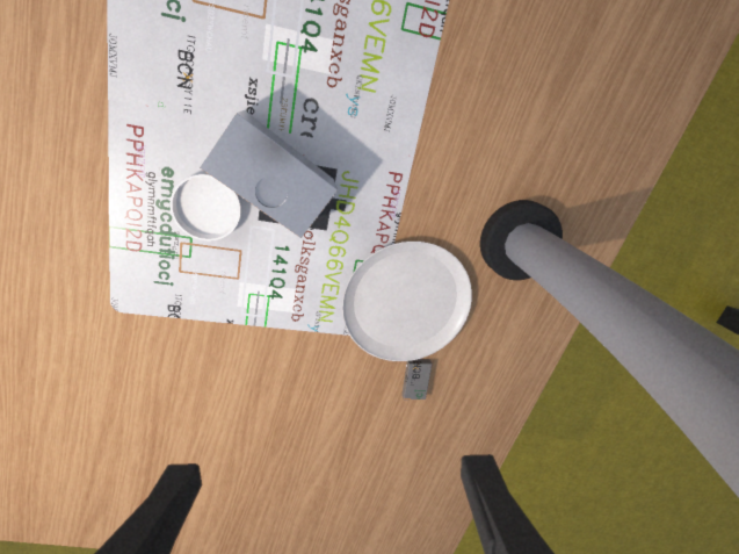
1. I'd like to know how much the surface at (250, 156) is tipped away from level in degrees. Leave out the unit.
0
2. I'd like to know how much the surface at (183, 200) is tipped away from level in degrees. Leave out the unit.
1
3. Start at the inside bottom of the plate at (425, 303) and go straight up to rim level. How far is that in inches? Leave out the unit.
0.4
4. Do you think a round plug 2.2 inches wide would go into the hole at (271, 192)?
No.
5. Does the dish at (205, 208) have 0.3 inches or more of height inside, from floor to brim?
Yes.
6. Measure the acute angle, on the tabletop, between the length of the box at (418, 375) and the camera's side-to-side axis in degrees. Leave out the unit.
84
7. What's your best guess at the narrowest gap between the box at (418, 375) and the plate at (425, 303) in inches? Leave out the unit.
0.2
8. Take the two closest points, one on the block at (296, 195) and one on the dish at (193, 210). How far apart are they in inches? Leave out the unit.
0.3
